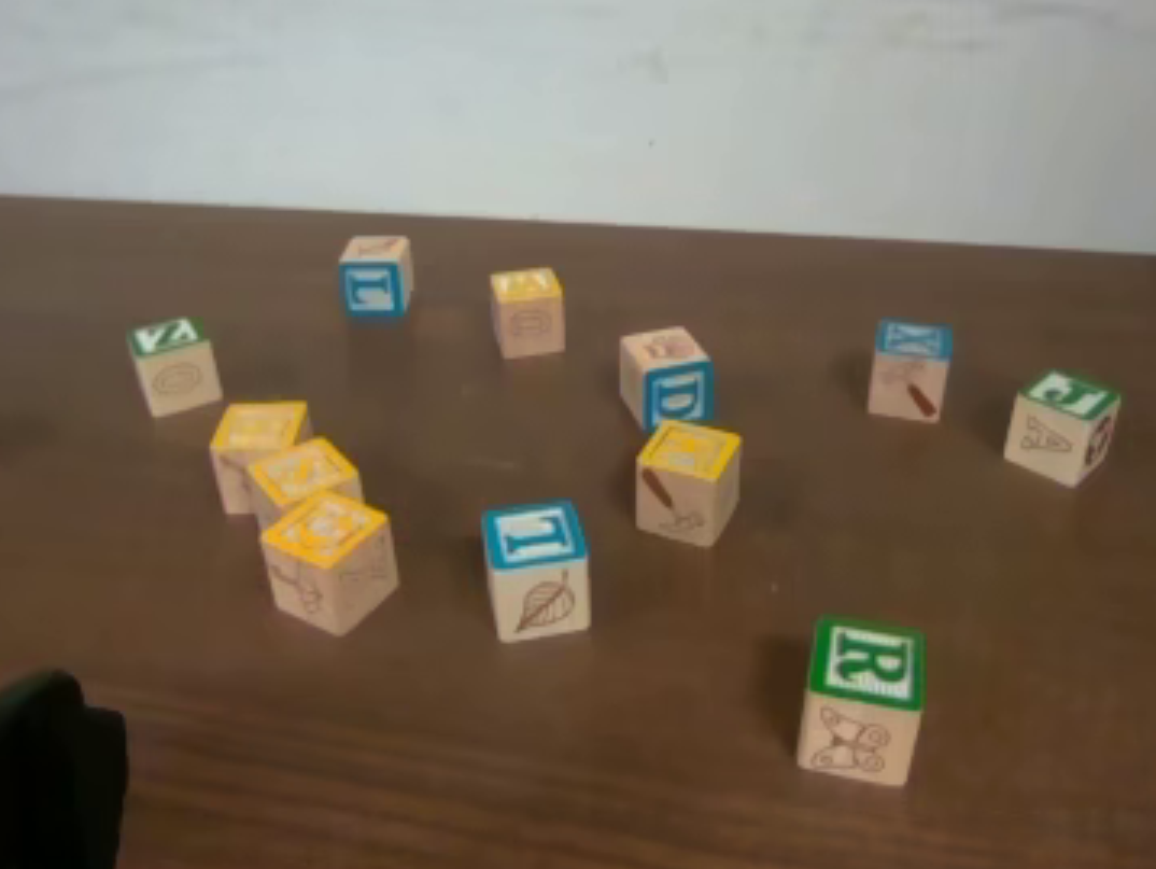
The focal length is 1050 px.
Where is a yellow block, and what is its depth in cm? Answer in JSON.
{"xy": [692, 450], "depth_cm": 38.3}
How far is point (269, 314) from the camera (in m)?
0.550
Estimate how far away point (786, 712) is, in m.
0.316
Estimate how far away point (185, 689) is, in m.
0.326
